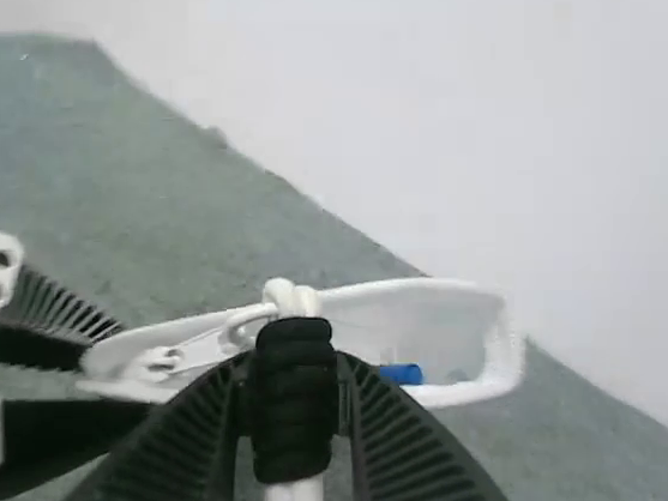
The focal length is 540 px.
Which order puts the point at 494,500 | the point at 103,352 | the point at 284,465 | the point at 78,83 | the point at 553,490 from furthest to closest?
the point at 78,83, the point at 553,490, the point at 103,352, the point at 284,465, the point at 494,500

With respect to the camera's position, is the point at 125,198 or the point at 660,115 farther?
the point at 125,198

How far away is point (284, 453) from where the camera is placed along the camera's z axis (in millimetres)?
116

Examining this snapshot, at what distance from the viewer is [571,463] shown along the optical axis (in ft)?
1.264

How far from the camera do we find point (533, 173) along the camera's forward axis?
45.4 cm

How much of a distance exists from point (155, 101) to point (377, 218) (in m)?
0.304

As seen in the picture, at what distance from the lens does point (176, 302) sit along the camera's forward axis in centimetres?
38.5

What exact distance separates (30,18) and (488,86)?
60.5 centimetres

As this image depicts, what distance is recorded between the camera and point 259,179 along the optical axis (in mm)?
566

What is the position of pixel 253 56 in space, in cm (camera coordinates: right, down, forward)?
(-8.3, -20.0, 55.9)

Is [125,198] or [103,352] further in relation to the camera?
[125,198]

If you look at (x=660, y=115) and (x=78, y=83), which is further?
(x=78, y=83)

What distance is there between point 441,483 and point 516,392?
0.372 m

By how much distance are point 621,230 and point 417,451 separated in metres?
0.403

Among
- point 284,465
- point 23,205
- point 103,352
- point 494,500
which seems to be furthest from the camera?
point 23,205

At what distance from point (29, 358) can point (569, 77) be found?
414 millimetres

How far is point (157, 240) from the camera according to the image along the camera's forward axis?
0.435m

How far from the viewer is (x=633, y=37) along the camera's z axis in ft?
1.302

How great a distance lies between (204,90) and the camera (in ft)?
1.967

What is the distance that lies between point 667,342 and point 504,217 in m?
0.161

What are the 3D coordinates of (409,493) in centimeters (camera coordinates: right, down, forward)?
(1.2, 3.8, 8.4)

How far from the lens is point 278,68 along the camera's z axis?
54.8cm

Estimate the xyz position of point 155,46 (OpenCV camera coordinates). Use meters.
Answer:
(-0.203, -0.232, 0.618)
